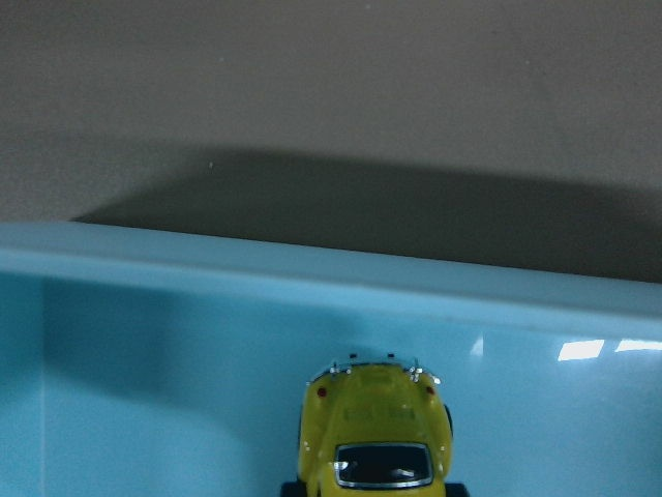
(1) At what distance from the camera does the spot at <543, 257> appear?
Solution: 17.9 cm.
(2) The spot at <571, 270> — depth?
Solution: 17.9 cm.
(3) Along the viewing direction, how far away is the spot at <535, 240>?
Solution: 17.9 cm.
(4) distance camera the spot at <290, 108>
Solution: 17.9 cm.
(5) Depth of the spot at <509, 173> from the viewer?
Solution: 17.6 cm.
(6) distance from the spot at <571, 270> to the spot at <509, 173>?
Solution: 4.4 cm.
